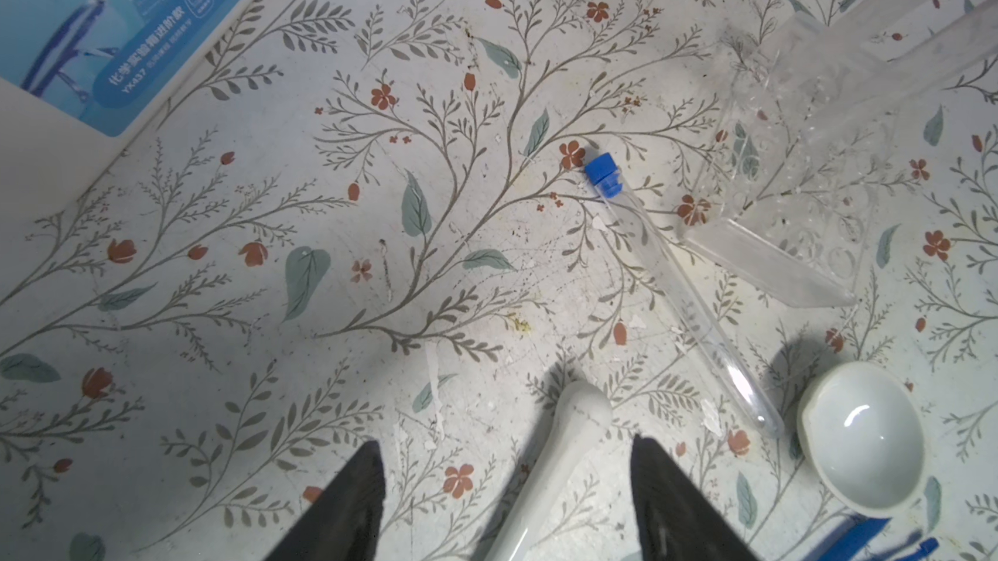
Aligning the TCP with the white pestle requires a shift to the right.
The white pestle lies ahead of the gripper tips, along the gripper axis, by 6.0 centimetres.
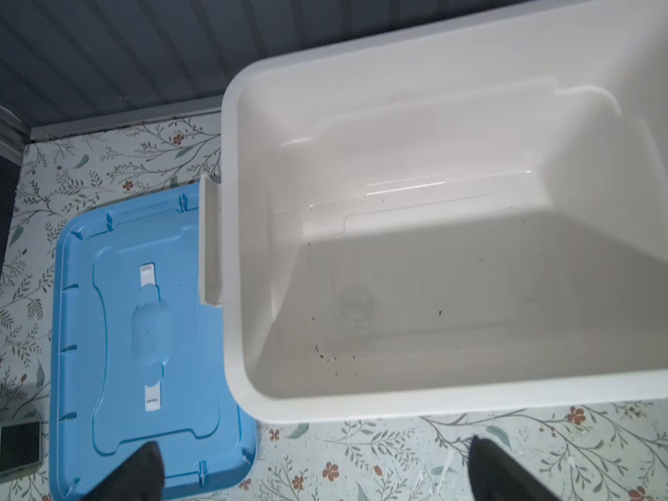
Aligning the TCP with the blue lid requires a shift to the left.
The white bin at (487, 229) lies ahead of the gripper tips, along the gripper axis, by 27.3 centimetres.
